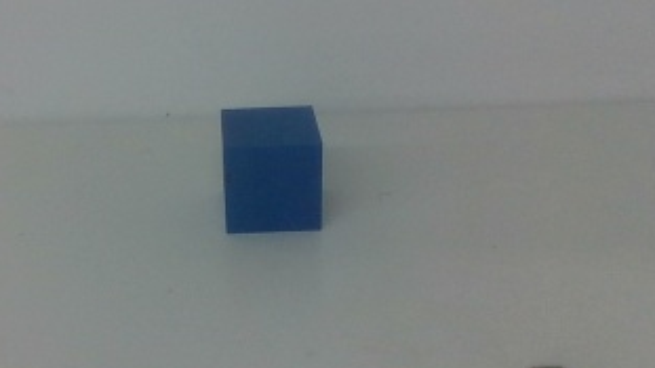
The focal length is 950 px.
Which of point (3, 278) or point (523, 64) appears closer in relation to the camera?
point (3, 278)

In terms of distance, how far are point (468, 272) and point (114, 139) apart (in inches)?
10.39

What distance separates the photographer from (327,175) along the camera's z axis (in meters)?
0.569

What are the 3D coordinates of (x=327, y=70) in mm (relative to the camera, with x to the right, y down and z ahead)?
(0, -75, 633)

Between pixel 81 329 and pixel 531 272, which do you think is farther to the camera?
pixel 531 272

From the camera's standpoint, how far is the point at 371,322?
0.433 m

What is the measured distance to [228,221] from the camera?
0.502 metres

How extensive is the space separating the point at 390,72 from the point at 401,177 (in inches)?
3.90

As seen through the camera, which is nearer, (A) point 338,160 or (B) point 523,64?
(A) point 338,160

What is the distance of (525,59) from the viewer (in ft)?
2.090

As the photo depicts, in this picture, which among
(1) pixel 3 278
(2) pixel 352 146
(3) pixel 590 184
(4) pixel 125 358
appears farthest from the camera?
(2) pixel 352 146

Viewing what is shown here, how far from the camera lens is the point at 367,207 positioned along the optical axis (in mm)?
533

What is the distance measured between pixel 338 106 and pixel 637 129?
186 millimetres

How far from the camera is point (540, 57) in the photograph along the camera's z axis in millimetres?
638

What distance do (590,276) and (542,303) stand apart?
0.035 metres

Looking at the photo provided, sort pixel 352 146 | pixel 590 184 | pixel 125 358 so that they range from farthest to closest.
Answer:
pixel 352 146
pixel 590 184
pixel 125 358

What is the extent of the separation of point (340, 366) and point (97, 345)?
0.353 ft

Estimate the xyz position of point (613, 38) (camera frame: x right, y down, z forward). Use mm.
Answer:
(179, -91, 635)

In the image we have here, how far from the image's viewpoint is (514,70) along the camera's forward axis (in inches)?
25.21

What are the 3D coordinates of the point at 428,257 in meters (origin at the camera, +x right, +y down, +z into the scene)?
(0.050, 0.037, 0.484)

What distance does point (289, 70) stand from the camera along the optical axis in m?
0.631

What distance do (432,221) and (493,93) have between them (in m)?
0.160

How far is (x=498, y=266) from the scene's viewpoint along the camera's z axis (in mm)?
477
